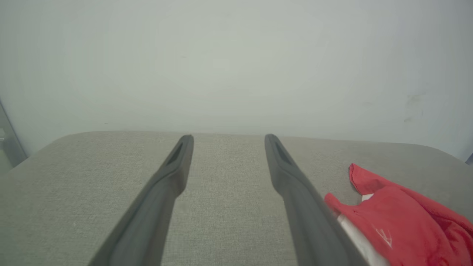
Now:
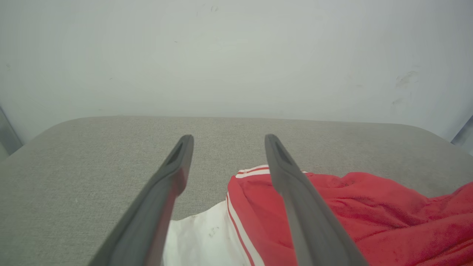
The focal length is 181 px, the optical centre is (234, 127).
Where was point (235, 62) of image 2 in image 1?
[243, 79]
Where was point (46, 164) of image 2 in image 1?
[46, 181]
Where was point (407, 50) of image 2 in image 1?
[416, 68]
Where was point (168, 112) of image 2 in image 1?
[174, 127]
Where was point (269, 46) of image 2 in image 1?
[277, 64]
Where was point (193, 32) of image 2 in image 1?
[203, 50]
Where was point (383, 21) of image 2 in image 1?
[392, 40]
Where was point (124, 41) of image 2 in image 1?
[134, 57]
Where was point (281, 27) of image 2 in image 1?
[290, 46]
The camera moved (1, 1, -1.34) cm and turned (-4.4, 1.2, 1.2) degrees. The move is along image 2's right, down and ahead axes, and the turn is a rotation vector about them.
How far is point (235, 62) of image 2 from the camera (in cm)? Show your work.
Same point in image 1: (243, 79)
Lens distortion: small
Without the rotation = (243, 79) rotated by (4.4, -1.2, -1.2) degrees = (238, 64)
Parallax in x = 238 − 235 = 3 px, too small to triangulate
Depth ≈ 57.0 cm
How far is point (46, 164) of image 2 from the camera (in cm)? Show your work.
Same point in image 1: (46, 181)
Lens distortion: too large to triangulate
Depth ≈ 29.2 cm
